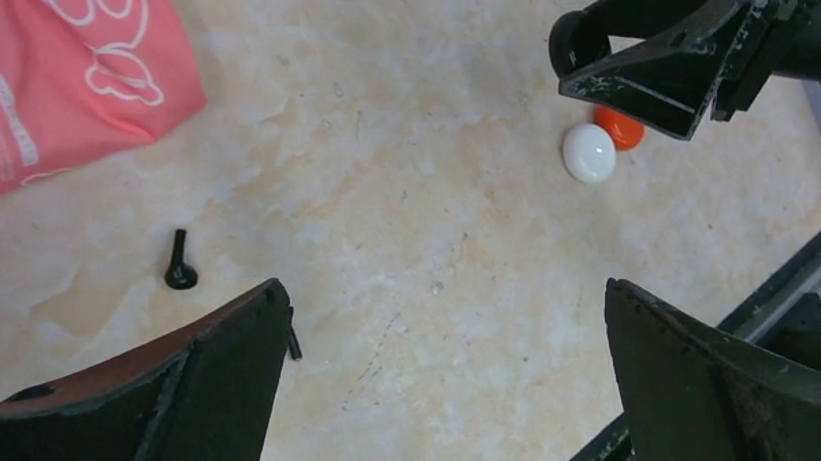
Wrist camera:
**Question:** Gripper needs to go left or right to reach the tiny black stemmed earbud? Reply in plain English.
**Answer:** Pretty sure it's left.

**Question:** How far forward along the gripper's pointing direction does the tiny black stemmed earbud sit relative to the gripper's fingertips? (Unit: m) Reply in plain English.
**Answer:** About 0.08m, forward only.

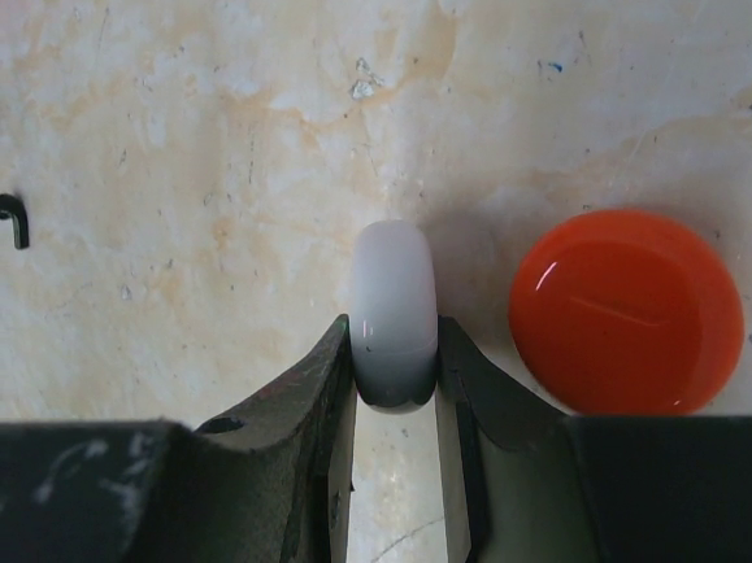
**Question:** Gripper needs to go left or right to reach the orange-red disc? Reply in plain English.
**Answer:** Pretty sure it's right.

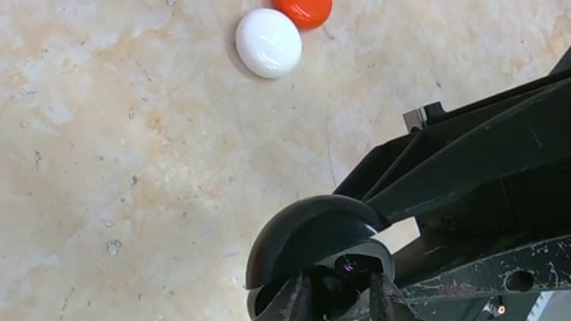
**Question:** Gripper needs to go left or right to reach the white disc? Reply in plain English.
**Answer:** Pretty sure it's left.

